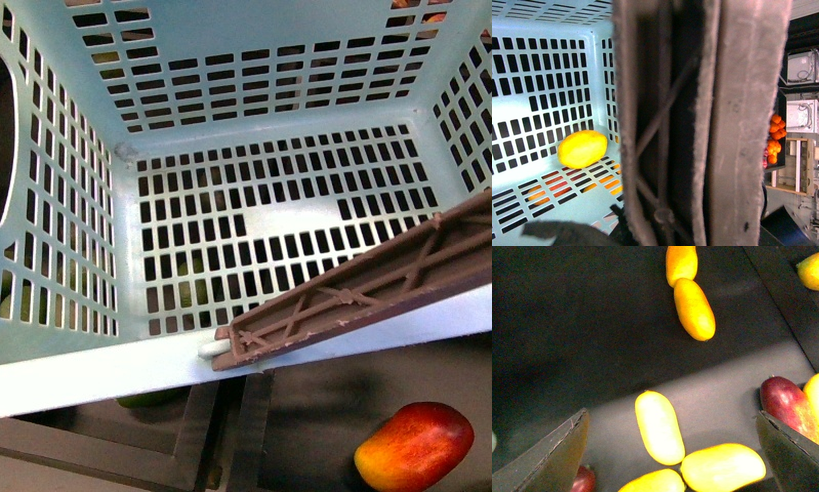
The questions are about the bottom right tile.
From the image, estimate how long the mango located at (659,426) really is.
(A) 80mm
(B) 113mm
(B)
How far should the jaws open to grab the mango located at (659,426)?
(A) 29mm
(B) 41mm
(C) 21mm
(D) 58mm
(D)
